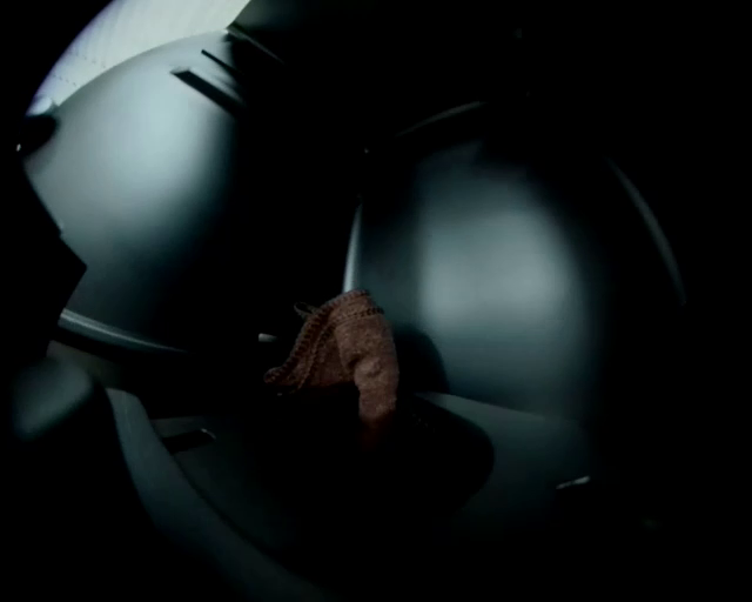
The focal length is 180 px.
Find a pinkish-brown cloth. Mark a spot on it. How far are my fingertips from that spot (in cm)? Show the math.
Where the fingertips would meet: at (365, 381), depth: about 10.7 cm
Pinkish-brown cloth: at (346, 343), depth: about 9.9 cm
Forward = object depth - fingertip depth = 9.9 - 10.7 = -0.8 cm
Right of the fingertips: about -1.1 cm
Down from the fingertips: about -2.7 cm
Distance = sqrt(forward^2 + right^2 + down^2) = sqrt((-0.8)^2 + (-1.1)^2 + (-2.7)^2) = 3.0 cm
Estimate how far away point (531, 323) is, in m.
0.094
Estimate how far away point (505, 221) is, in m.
0.119
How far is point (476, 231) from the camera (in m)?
0.132
